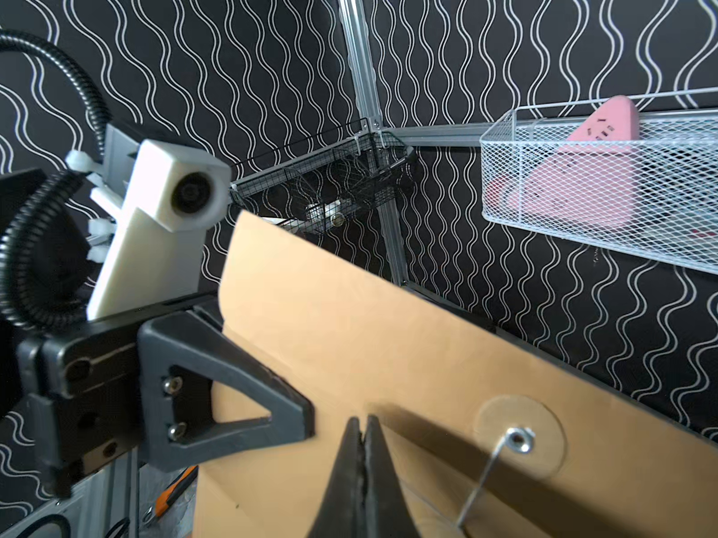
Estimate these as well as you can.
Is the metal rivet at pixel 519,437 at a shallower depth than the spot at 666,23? Yes
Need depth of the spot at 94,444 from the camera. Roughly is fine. I'd estimate 13 centimeters.
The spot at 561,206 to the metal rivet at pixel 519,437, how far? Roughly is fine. Estimated: 33 centimeters.
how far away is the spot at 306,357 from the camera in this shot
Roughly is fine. Somewhere near 12 centimeters.
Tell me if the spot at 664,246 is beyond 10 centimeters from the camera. Yes
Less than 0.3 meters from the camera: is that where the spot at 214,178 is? Yes
